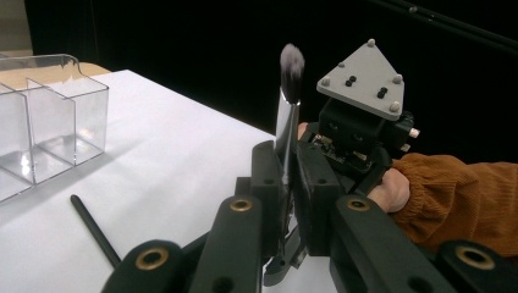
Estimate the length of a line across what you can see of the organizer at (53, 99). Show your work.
Real size ≈ 12.4 cm
Edges: (54, 55), (54, 176)
Apparent size = 176 - 55 = 121 px
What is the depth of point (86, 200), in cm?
25.8
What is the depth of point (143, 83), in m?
0.524
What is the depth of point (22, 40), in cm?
123.5
